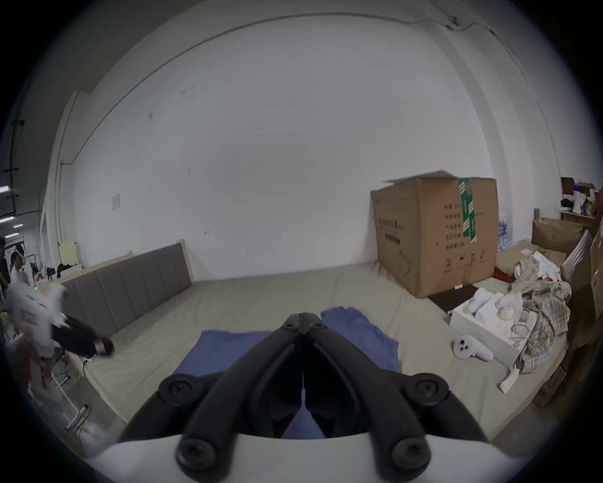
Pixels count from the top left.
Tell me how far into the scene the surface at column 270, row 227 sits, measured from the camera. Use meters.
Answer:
1.240 meters or so.
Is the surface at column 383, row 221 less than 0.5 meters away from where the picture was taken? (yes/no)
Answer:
No
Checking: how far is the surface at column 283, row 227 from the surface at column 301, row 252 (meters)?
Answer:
0.219 meters
